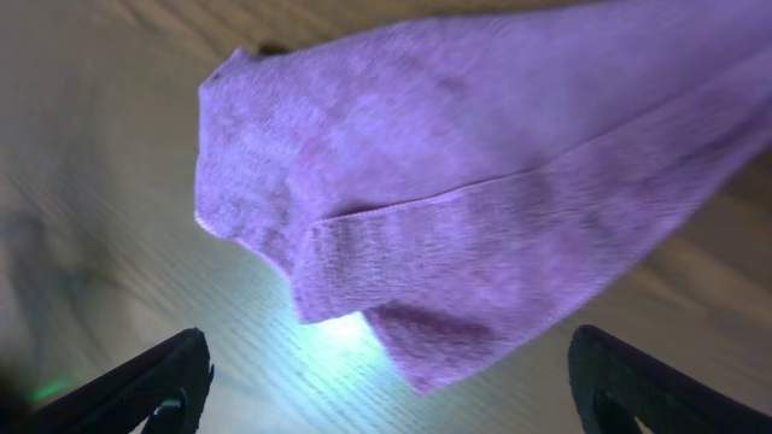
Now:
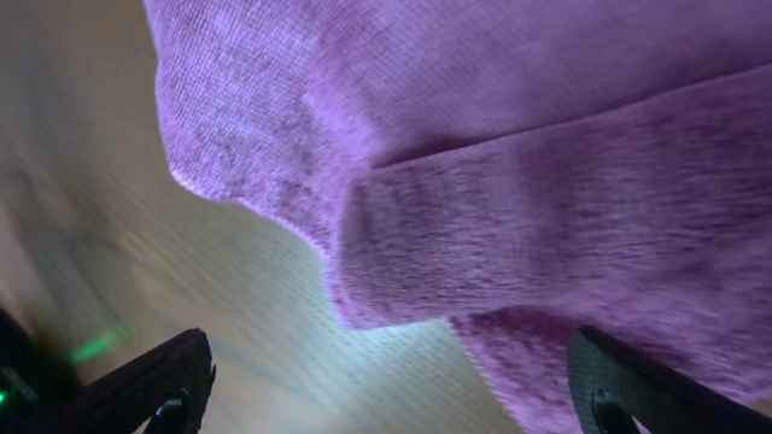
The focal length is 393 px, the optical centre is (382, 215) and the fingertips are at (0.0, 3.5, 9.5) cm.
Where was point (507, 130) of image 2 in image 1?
[393, 202]
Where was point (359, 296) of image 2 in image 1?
[311, 293]
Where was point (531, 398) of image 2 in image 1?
[407, 356]
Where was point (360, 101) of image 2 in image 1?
[318, 184]
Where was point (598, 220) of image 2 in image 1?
[433, 247]
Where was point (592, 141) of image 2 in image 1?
[430, 210]
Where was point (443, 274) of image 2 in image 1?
[358, 279]
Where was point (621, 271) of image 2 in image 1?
[445, 273]
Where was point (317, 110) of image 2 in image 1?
[294, 187]
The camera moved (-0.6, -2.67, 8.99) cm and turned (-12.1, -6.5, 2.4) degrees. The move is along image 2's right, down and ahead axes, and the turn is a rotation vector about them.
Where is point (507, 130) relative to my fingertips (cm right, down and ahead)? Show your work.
In image 1: (393, 202)
Lens distortion: small
Corrected for the turn = (393, 202) rotated by (12.1, 6.5, -2.4) degrees = (437, 115)
Shift in x = 437 − 507 = -70 px
Pixels from centre = 437 − 382 = 55 px
Depth = (focal length × move right − pixels from centre × move ahead) / shift = (393 × (-0.6) − 55 × 8.99) / (-70) = (-235.8 − 494.45) / (-70) = -730.25 / (-70) = 10.4 cm
Right of the camera = (x − centre x) × depth / focal length = (507 − 382) × 10.4 / 393 = 3.3 cm
Down from the camera = (y − centre y) × depth / focal length = (130 − 215) × 10.4 / 393 = -2.2 cm
From the fingertips = (right, down, depth) − fingertips = (3.3, -2.2, 10.4) − (0.0, 3.5, 9.5) = (3.3, -5.7, 0.9) cm
If I closed now, would that point be between the fingertips? no
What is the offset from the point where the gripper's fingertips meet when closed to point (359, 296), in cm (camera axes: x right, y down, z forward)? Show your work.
In image 1: (311, 293)
Lens distortion: small
Corrected for the turn = (311, 293) rotated by (12.1, 6.5, -2.4) degrees = (359, 210)
Shift in y = 210 − 296 = -86 px
Pixels from centre = 210 − 215 = -5 px
Depth = (focal length × move down − pixels from centre × move ahead) / shift = (393 × (-2.67) − (-5) × 8.99) / (-86) = (-1049.31 − (-44.95)) / (-86) = -1004.36 / (-86) = 11.7 cm
Right of the camera = (x − centre x) × depth / focal length = (359 − 382) × 11.7 / 393 = -0.7 cm
Down from the camera = (y − centre y) × depth / focal length = (296 − 215) × 11.7 / 393 = 2.4 cm
From the fingertips = (right, down, depth) − fingertips = (-0.7, 2.4, 11.7) − (0.0, 3.5, 9.5) = (-0.7, -1.1, 2.2) cm
If I closed now, would that point be between the fingertips? no
